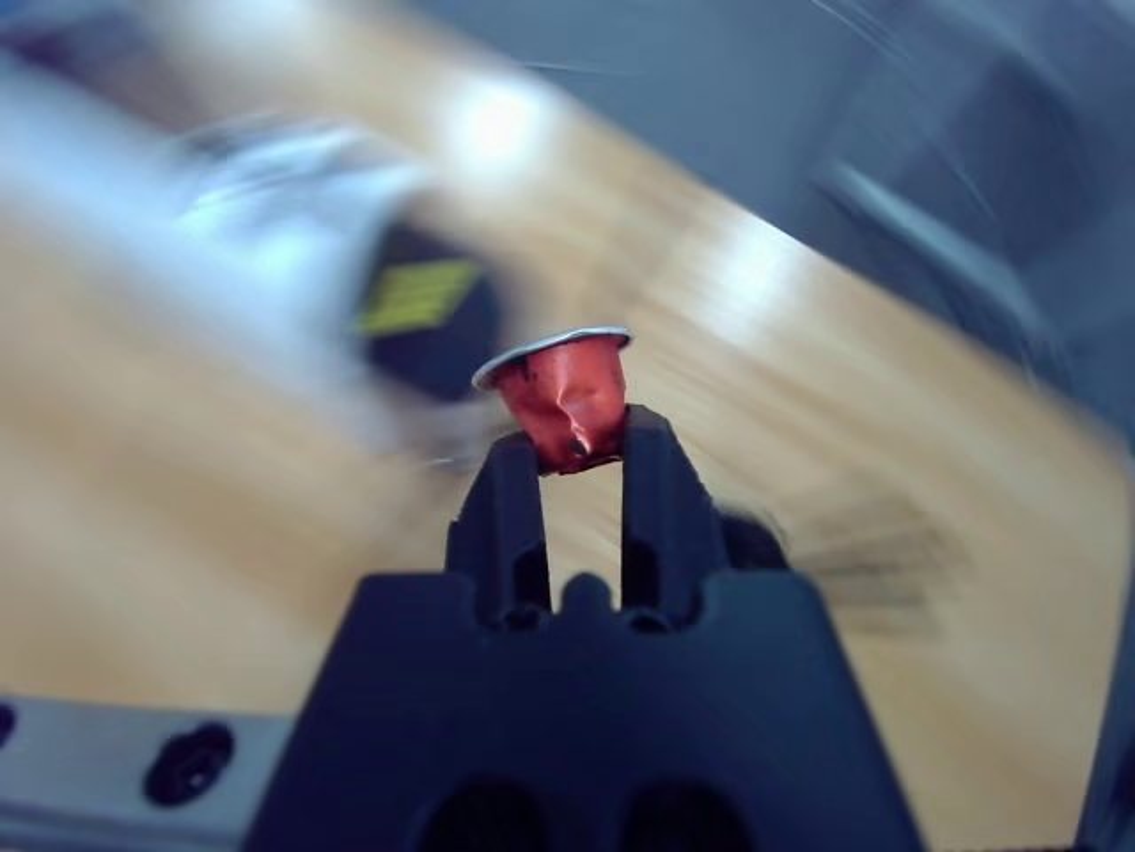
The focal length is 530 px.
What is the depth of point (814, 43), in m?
1.546
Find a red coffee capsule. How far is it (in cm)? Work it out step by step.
Pixel: (561, 386)
Opposite edges: (545, 340), (586, 466)
Size in pixels = sqrt((586 - 545)^2 + (466 - 340)^2) = 133 px
Physical size: about 3.0 cm
Depth = focal length * physical size / size in pixels = 530 * 3.0 / 133 = 12.0 cm
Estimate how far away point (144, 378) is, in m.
0.387
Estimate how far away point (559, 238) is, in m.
0.497
